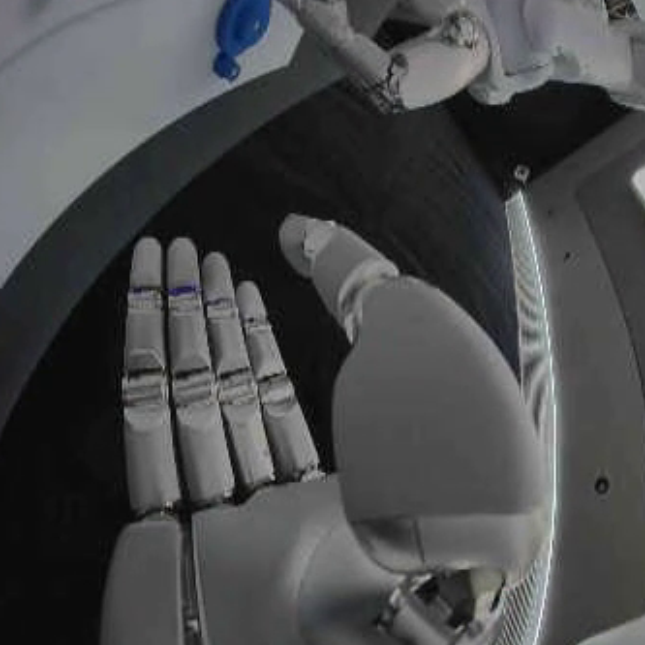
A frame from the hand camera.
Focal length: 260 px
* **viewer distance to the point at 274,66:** 11 inches
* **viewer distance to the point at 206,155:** 12 inches
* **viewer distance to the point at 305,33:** 11 inches
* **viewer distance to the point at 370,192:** 42 inches
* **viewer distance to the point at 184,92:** 7 inches
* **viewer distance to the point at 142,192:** 9 inches
